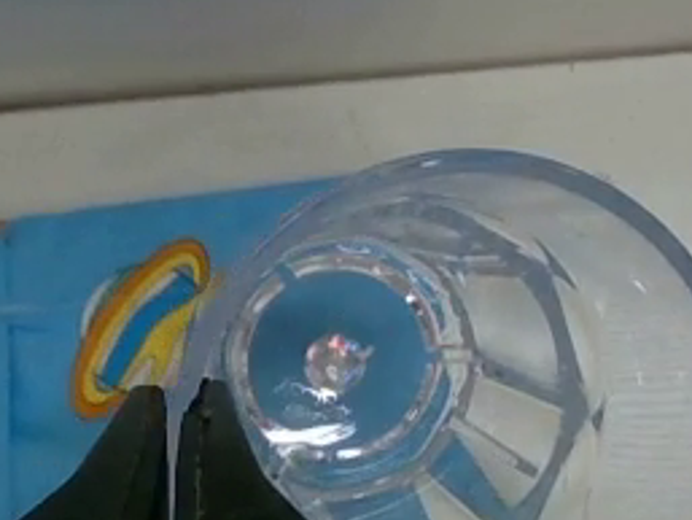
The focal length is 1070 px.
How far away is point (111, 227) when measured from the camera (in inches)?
12.13

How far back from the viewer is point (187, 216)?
309 mm

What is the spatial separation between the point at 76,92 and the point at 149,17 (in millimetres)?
52

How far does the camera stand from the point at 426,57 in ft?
1.050

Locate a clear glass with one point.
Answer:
(486,418)

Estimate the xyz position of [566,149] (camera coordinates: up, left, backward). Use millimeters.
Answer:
(32, -63, -317)

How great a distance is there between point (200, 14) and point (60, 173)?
70 mm

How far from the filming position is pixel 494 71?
0.322 metres

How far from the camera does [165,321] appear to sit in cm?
30.2

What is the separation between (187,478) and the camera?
10.3cm

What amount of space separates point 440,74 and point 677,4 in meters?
0.067

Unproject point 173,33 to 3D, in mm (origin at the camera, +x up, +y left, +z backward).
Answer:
(61, 47, -286)

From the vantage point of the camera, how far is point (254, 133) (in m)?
0.316

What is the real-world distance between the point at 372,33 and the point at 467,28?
0.086 feet

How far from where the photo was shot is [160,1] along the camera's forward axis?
0.269 metres
